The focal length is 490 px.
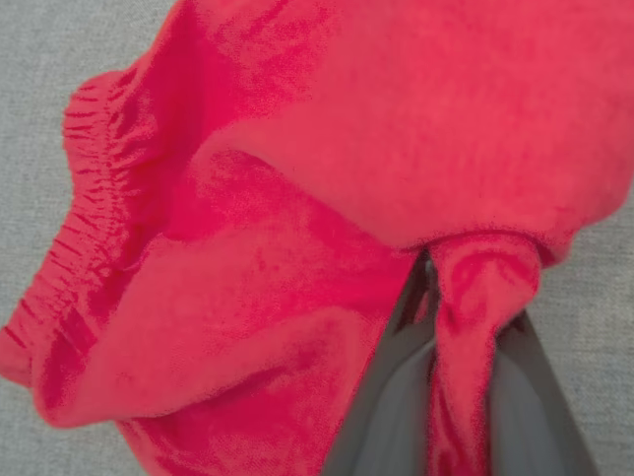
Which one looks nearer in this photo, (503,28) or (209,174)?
(503,28)

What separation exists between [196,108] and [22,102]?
134 mm

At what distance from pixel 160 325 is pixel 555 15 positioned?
12.2 cm

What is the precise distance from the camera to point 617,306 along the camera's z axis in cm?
12.4

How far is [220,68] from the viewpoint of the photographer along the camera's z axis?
133 millimetres

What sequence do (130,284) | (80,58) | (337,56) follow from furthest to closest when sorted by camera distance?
(80,58)
(130,284)
(337,56)

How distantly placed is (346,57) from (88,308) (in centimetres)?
10.3

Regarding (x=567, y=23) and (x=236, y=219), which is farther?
(x=236, y=219)

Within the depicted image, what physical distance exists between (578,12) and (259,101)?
77mm

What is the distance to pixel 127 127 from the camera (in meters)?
0.147

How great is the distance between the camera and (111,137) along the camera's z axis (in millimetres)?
149

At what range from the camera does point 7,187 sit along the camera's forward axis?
231 mm

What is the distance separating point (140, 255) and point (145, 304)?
0.65 inches

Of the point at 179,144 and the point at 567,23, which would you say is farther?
the point at 179,144

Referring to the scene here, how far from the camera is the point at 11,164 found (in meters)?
0.233

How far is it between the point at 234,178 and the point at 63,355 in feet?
0.233

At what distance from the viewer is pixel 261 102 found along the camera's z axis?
125mm

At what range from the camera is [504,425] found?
0.062 meters

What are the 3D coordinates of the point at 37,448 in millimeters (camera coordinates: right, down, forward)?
(-99, 76, 203)

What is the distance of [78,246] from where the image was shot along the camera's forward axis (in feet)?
0.520

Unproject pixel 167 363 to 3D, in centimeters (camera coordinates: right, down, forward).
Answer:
(-3.8, 3.3, 14.1)

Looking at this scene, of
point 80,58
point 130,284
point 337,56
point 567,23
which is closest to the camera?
point 567,23

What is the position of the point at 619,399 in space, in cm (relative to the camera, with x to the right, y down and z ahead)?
(8.2, 4.6, 12.1)
